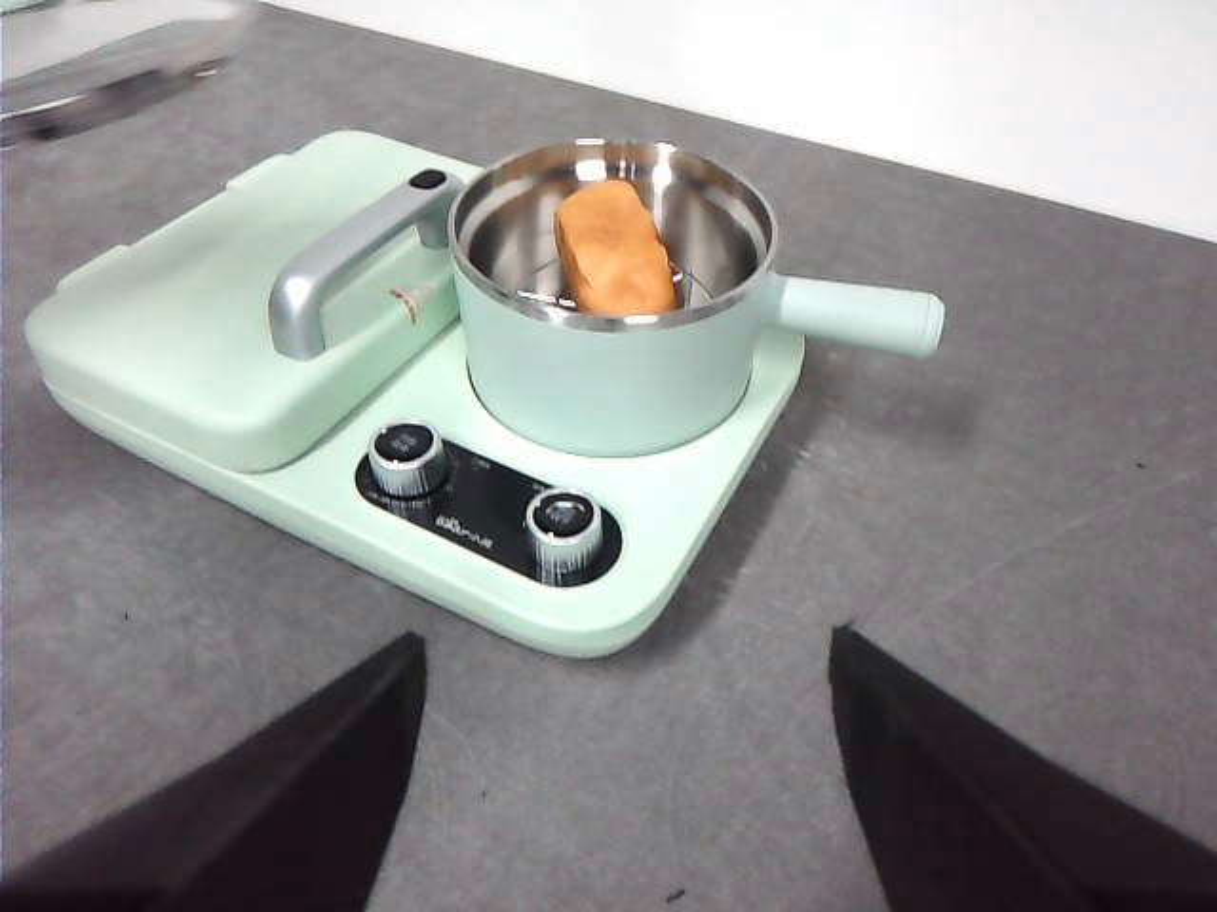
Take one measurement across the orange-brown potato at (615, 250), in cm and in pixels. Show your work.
Real span ≈ 4.9 cm
Edges: (562, 262), (661, 240)
Span in pixels = √((661 - 562)² + (262 - 240)²) = 101 px
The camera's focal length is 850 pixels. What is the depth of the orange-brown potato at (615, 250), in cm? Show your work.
Depth = focal length × real span / span in pixels = 850 × 4.9 / 101 = 41.2 cm
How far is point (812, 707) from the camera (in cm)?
39.3
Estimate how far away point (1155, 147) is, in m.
0.664
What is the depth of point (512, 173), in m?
0.437
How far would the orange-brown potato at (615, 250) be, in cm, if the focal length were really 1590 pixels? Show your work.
Depth = focal length × real span / span in pixels = 1590 × 4.9 / 101 = 77.1 cm
